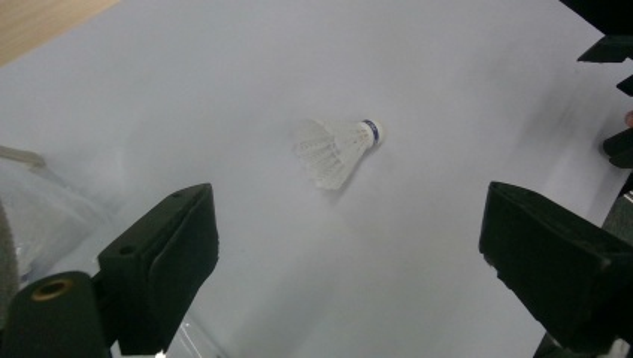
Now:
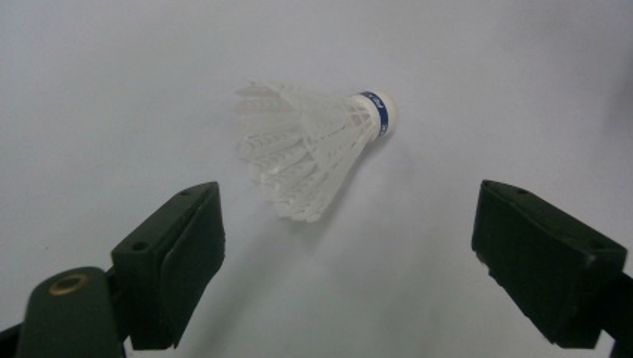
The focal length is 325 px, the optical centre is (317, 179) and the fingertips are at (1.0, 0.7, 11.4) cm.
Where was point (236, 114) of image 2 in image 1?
[293, 129]
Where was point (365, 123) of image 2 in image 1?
[365, 138]
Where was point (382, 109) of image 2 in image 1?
[375, 131]
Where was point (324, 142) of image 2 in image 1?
[344, 150]
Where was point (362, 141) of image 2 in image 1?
[363, 148]
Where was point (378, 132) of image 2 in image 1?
[372, 143]
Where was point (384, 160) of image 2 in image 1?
[376, 158]
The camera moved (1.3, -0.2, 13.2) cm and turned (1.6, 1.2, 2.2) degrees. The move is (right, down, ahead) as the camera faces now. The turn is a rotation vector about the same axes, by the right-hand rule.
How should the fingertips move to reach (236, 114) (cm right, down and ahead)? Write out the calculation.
In image 1: (293, 129)
Lens distortion: small
With the camera's turn undone = (293, 129) rotated by (-1.6, -1.2, -2.2) degrees = (285, 139)
Parallax in x = 285 - 236 = 49 px
Pixels from centre = 285 - 317 = -32 px
Depth = (focal length * move right - pixels from centre * move ahead) / parallax = (325 * 1.3 - (-32) * 13.2) / 49 = (422.5 - (-422.4)) / 49 = 844.9 / 49 = 17.2 cm
Right of the camera = (x - centre x) * depth / focal length = (236 - 317) * 17.2 / 325 = -4.3 cm
Down from the camera = (y - centre y) * depth / focal length = (114 - 179) * 17.2 / 325 = -3.4 cm
Offset = (right, down, depth) - fingertips = (-4.3, -3.4, 17.2) - (1.0, 0.7, 11.4) = (-5.3, -4.1, 5.8) cm
Between the fingers? no
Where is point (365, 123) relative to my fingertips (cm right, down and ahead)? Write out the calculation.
In image 1: (365, 138)
Lens distortion: small
With the camera's turn undone = (365, 138) rotated by (-1.6, -1.2, -2.2) degrees = (357, 146)
Parallax in y = 146 - 123 = 23 px
Pixels from centre = 146 - 179 = -33 px
Depth = (focal length * move down - pixels from centre * move ahead) / parallax = (325 * (-0.2) - (-33) * 13.2) / 23 = (-65 - (-435.6)) / 23 = 370.6 / 23 = 16.1 cm
Right of the camera = (x - centre x) * depth / focal length = (365 - 317) * 16.1 / 325 = 2.4 cm
Down from the camera = (y - centre y) * depth / focal length = (123 - 179) * 16.1 / 325 = -2.8 cm
Offset = (right, down, depth) - fingertips = (2.4, -2.8, 16.1) - (1.0, 0.7, 11.4) = (1.4, -3.5, 4.7) cm
Between the fingers? no
